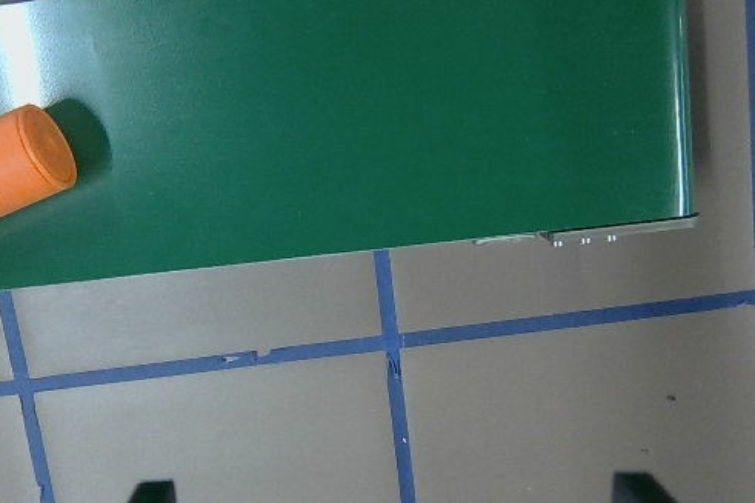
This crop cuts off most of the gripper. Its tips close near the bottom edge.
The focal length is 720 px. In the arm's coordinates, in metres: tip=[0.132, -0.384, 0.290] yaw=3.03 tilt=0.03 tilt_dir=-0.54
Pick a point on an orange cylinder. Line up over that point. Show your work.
Orange cylinder: pixel (11, 162)
Spot straight below the gripper: (371, 280)
Offset right in the picture ≈ -0.179 m
Offset up in the picture ≈ 0.078 m
Picture right, in the arm's axes = (cos(yaw), sin(yaw)) = (cos(3.03), sin(3.03)) = (-0.994, 0.111)
Picture up, in the arm's axes = (-sin(yaw), cos(yaw)) = (-0.111, -0.994)
Move = offset right × picture right + offset up × picture up = -0.179 × (-0.994, 0.111) + 0.078 × (-0.111, -0.994) = (0.169, -0.097) m
New position = tip + move = (0.132, -0.384) + (0.169, -0.097) = (0.301, -0.481) m
Distance to move = √(0.169² + (-0.097)²) = 0.195 m
Lined up before moving (within 0.02 m)? 0.195 ≥ 0.02, so no
